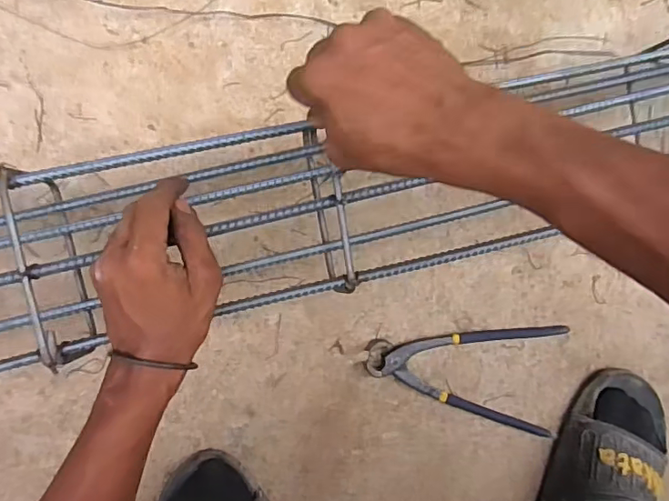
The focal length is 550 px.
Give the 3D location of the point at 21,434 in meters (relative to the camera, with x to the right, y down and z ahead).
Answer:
(-0.297, 0.174, 0.491)

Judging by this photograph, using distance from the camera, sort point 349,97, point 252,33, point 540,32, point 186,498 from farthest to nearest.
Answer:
1. point 540,32
2. point 252,33
3. point 186,498
4. point 349,97

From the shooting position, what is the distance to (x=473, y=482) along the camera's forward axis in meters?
0.563

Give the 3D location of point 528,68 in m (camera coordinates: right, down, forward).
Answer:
(0.194, -0.181, 0.576)

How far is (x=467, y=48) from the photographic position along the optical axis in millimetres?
571

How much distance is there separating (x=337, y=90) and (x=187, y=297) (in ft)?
0.511

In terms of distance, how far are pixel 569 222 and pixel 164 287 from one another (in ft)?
0.746

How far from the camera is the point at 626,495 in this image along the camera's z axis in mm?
512

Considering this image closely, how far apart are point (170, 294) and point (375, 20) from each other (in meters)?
0.195

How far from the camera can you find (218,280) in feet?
1.187

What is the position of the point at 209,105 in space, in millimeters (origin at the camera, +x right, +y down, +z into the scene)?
(-119, -136, 521)

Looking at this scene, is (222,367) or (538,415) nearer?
(222,367)

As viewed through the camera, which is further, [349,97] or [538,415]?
[538,415]

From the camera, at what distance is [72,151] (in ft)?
1.636

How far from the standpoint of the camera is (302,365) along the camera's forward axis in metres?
0.532

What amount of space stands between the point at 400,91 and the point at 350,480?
40.5cm

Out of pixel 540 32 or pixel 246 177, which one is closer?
pixel 246 177

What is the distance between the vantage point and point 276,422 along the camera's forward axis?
523mm

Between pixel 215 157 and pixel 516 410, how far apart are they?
40.2 cm

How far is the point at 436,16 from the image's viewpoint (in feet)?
1.859

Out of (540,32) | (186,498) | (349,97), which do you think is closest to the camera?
(349,97)

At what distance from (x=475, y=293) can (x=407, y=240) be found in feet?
0.297

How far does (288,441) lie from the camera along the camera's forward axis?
0.525m
